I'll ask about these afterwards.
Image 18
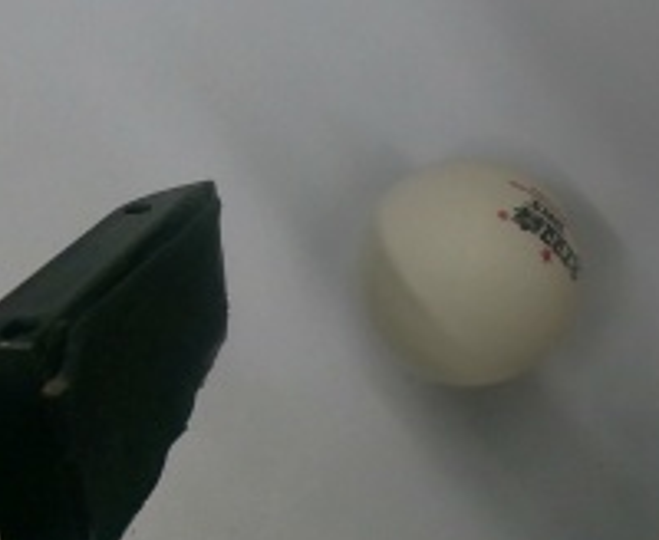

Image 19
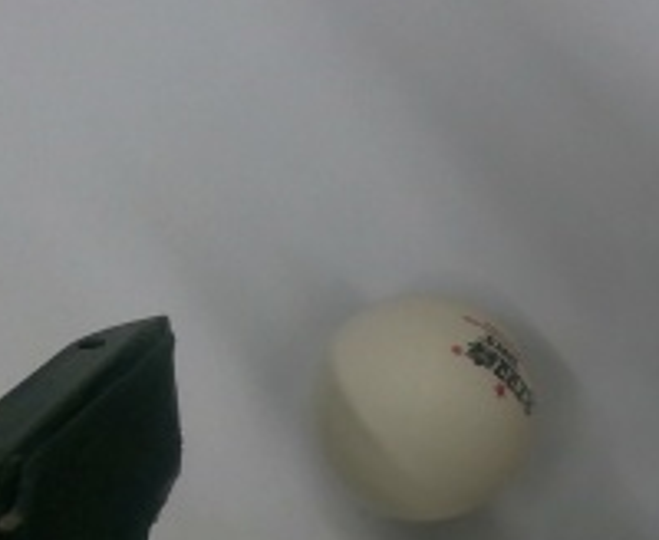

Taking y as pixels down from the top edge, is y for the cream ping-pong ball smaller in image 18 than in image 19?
Yes.

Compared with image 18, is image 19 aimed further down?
No.

